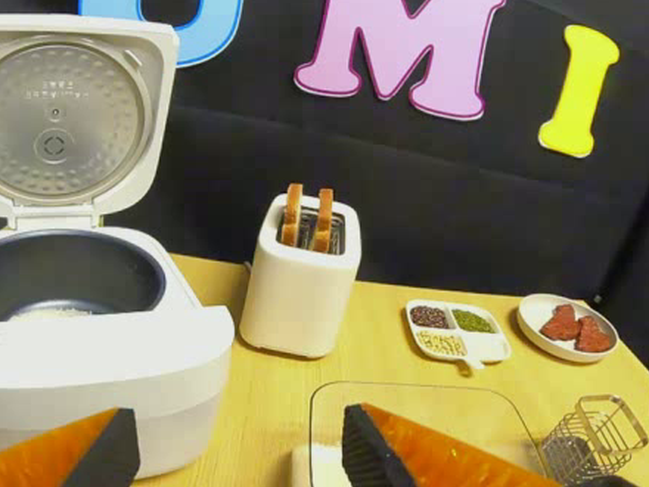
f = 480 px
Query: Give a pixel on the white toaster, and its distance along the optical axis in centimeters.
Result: (300,288), 55.3 cm
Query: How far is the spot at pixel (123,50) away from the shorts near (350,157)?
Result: I don't see any shorts in this image.
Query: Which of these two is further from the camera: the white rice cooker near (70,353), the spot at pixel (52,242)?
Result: Given the white rice cooker near (70,353) and the spot at pixel (52,242), the farther one from the lens is the spot at pixel (52,242).
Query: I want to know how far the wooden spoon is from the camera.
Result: I can't see the wooden spoon here.
